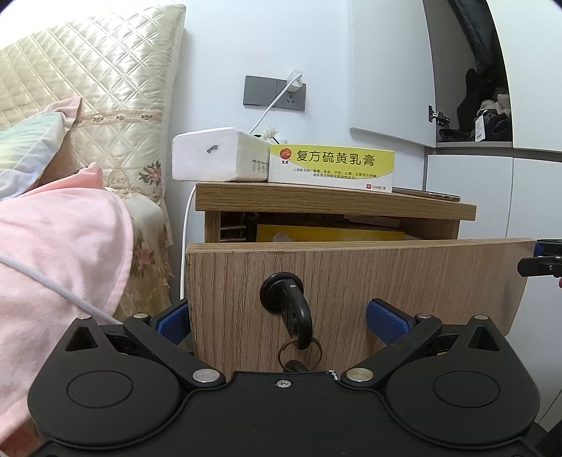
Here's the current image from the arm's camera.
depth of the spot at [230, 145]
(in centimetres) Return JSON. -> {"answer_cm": 25.2}
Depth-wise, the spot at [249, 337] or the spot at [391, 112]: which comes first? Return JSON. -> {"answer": "spot at [249, 337]"}
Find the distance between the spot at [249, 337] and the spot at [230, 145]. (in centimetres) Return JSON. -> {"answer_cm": 19.6}
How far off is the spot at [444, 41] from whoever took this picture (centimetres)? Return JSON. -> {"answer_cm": 69.4}
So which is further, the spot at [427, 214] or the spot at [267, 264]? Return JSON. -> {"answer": "spot at [427, 214]"}
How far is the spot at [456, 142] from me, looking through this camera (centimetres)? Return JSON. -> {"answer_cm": 68.2}
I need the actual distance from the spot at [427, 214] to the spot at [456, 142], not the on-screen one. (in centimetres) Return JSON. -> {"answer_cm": 60.0}
